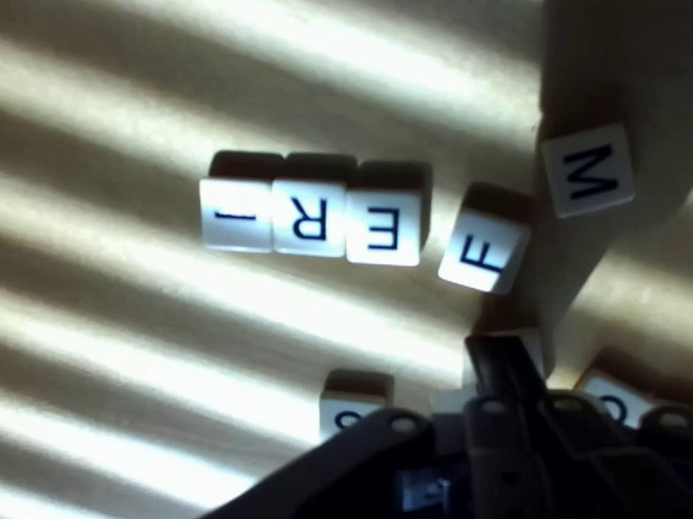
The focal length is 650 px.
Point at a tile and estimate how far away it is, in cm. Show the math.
Location: (585, 155)
Edge pixels: (548, 179), (631, 161)
Apparent size = √((631 − 548)² + (179 − 161)²) = 85 px
Real size ≈ 1.9 cm
Distance = focal length × real size ÷ apparent size = 650 × 1.9 ÷ 85 = 14.5 cm
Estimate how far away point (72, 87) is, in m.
0.161
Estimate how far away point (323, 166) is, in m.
0.160
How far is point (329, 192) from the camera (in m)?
0.158
